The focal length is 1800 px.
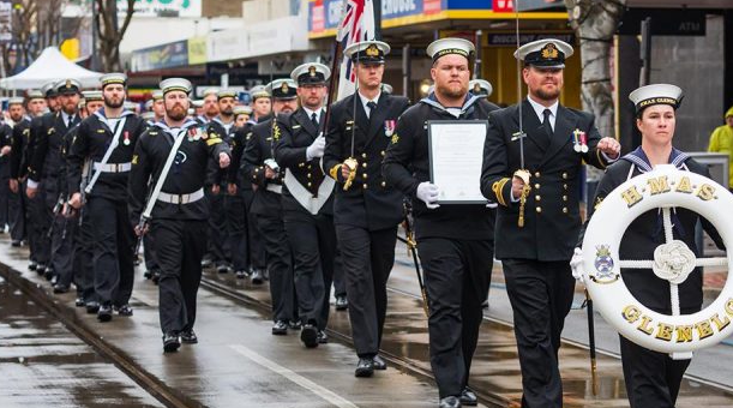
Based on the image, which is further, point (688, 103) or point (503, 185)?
point (688, 103)

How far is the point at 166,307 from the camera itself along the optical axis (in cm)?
1315

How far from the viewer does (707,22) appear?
28.0m

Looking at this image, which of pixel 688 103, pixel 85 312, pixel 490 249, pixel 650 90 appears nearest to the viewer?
pixel 650 90

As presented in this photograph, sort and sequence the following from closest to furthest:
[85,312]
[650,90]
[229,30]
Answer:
[650,90]
[85,312]
[229,30]

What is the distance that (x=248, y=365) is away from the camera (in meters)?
12.3

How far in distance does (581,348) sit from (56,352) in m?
3.80

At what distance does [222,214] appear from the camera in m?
20.7

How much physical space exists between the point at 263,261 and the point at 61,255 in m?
2.24

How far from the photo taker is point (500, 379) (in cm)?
1155

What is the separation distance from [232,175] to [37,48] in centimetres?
5171

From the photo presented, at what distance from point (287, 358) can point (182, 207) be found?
5.25 ft

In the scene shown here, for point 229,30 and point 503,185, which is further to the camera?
point 229,30

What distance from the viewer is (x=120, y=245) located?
51.4ft

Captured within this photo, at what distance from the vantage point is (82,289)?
637 inches

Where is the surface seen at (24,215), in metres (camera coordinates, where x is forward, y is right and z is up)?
(23.38, -4.45, -0.15)

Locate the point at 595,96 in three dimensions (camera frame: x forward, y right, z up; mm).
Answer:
(19766, 2519, 1181)

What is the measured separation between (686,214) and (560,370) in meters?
3.94

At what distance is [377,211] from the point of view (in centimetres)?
1168

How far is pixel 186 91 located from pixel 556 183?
502 centimetres

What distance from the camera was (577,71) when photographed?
122ft

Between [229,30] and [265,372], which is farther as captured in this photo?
[229,30]

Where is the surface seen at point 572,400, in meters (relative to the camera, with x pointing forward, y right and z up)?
(10.68, 1.23, -1.17)
